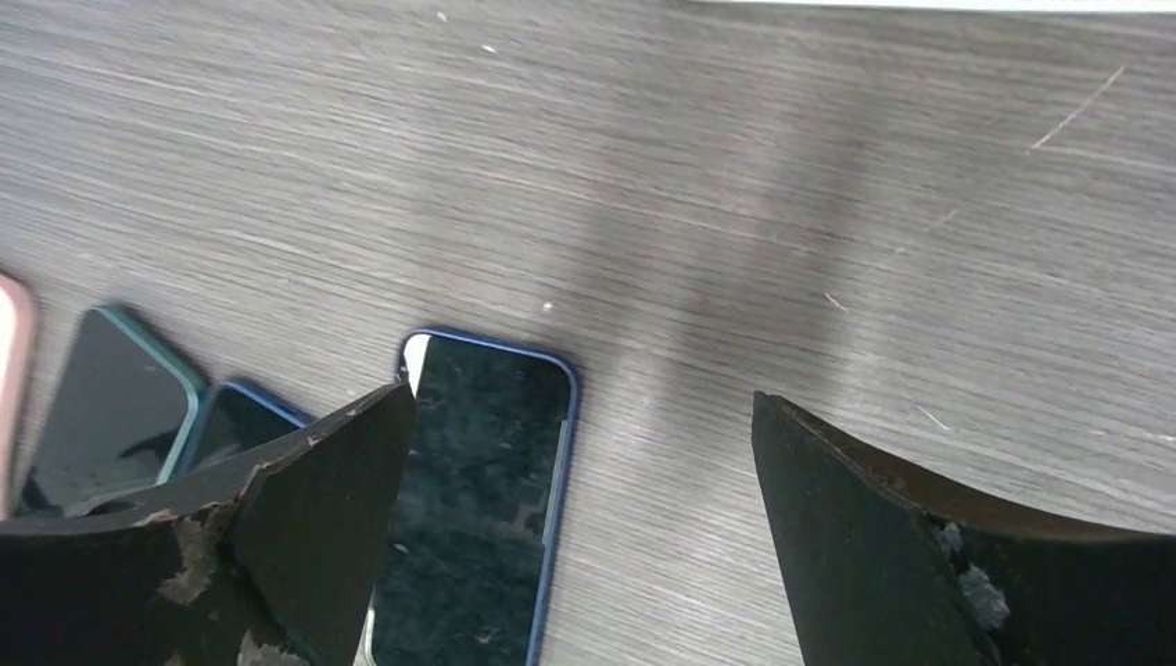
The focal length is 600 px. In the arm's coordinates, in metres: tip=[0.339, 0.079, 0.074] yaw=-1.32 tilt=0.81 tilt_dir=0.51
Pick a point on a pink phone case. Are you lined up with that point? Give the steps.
Pink phone case: at (18, 312)
Where the gripper would land if lowered vertically: (630, 365)
Offset right in the picture ≈ -0.288 m
Offset up in the picture ≈ 0.013 m
Picture right, in the arm's axes = (cos(yaw), sin(yaw)) = (cos(-1.32), sin(-1.32)) = (0.248, -0.969)
Picture up, in the arm's axes = (-sin(yaw), cos(yaw)) = (0.969, 0.248)
Move = offset right · picture right + offset up · picture up = -0.288 · (0.248, -0.969) + 0.013 · (0.969, 0.248) = (-0.059, 0.282) m
Goal = tip + move = (0.339, 0.079) + (-0.059, 0.282) = (0.280, 0.361) m
Distance to move = √((-0.059)² + 0.282²) = 0.288 m
Lined up (within 0.02 m)? 0.288 ≥ 0.02, so no
